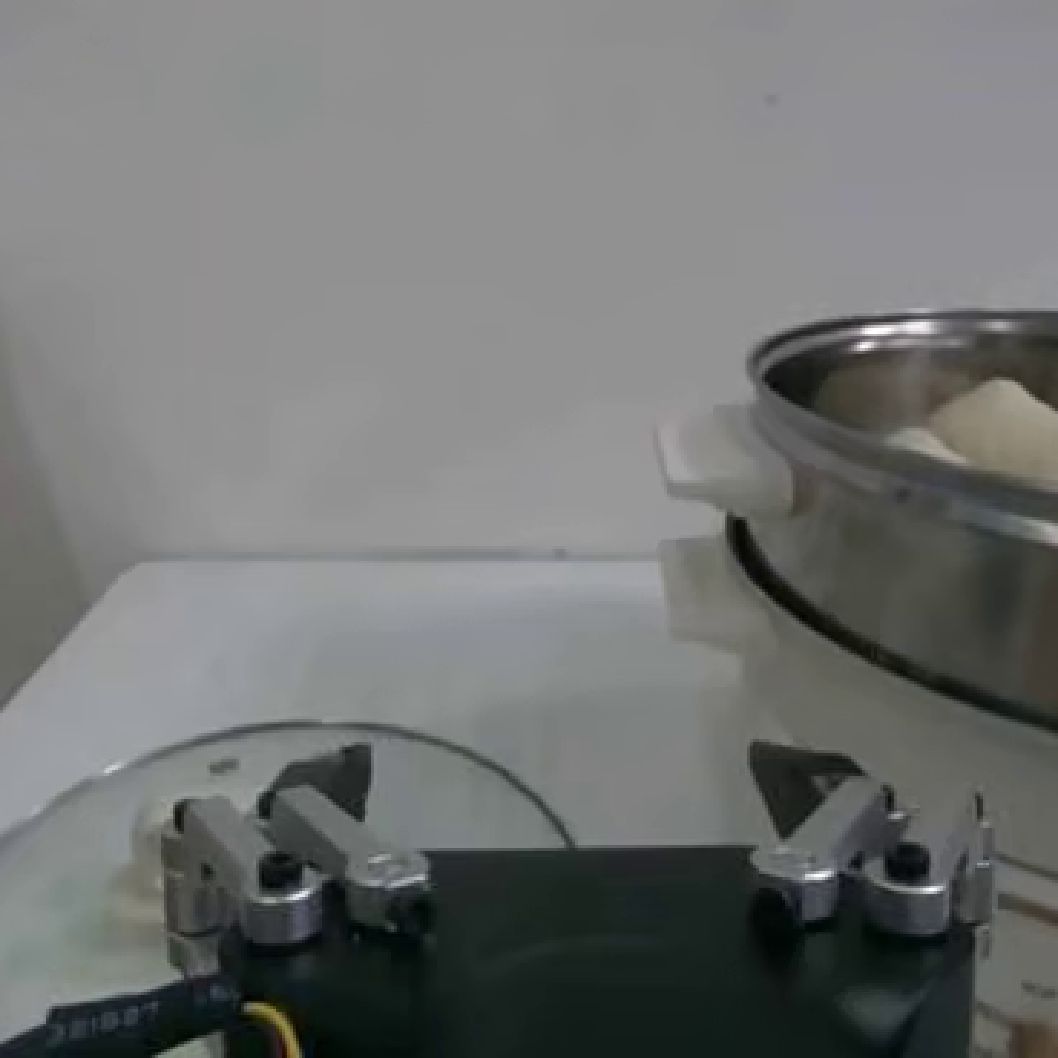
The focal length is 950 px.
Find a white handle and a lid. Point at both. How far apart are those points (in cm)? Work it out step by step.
White handle: pixel (725, 472), depth ≈ 34.5 cm
Lid: pixel (35, 935), depth ≈ 38.9 cm
Offset in the image plane ≈ 33.4 cm
Depth offset = 38.9 - 34.5 = 4.4 cm
Distance = √(offset in the image plane² + depth offset²) = √(33.4² + 4.4²) = 33.7 cm
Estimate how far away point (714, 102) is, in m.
0.594
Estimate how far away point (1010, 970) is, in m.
0.311
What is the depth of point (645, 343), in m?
0.658
